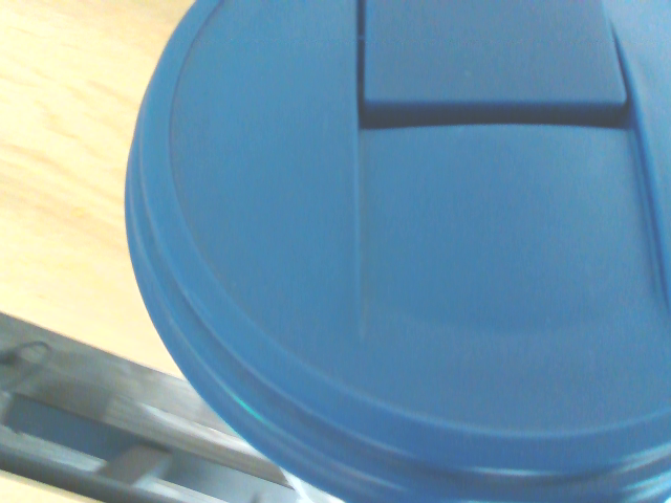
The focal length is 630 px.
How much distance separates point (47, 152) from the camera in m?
0.429

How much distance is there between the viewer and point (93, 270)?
421 millimetres

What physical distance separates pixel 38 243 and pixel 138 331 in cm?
9.0

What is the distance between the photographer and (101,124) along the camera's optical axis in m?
0.432

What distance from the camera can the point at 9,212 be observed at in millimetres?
424

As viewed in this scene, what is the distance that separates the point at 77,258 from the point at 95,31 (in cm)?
15.6

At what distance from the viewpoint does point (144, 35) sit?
0.440 meters

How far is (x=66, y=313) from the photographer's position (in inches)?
16.50

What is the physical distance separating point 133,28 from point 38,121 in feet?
0.295

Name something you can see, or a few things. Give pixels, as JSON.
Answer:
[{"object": "dark blue lid", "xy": [419, 252]}]

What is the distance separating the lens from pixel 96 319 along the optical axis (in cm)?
41.7

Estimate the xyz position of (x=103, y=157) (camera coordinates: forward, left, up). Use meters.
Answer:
(0.430, 0.157, 0.059)

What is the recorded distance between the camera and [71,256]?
0.423 metres

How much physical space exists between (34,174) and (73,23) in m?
0.107

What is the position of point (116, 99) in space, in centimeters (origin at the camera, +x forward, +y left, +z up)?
(43.4, 14.9, 9.9)
